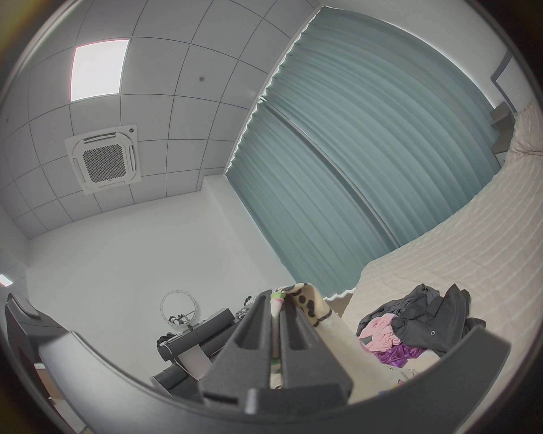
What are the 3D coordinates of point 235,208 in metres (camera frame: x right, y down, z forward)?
(-0.628, -0.165, 2.564)

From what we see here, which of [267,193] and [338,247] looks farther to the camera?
[267,193]

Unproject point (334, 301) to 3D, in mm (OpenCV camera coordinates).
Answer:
(890, 1178, 1785)

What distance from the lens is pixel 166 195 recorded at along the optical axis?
236.7 cm

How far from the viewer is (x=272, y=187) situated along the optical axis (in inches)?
83.43

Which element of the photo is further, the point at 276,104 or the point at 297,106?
the point at 276,104

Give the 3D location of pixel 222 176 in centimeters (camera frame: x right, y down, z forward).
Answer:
(-97.8, -83.3, 284.2)

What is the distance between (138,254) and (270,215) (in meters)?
2.12

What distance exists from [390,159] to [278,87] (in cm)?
165.2

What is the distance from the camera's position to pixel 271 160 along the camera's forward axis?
198.8 cm

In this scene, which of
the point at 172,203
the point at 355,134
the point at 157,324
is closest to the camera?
the point at 355,134

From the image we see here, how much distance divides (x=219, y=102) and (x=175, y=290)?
2614 mm

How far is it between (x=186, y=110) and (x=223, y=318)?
8.533 ft

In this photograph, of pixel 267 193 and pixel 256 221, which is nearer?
pixel 267 193

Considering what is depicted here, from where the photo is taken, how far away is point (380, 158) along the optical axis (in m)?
1.09

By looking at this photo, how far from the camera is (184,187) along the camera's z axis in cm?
252.2

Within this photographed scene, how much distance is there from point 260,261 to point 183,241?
1.29 metres

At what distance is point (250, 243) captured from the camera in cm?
231.3

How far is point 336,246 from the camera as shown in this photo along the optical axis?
165.8 cm

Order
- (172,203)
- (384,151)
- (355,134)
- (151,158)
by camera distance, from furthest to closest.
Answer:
(172,203) > (151,158) > (355,134) > (384,151)

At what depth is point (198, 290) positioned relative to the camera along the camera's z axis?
185.1cm

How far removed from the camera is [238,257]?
237.9cm

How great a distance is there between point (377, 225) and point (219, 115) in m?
2.40
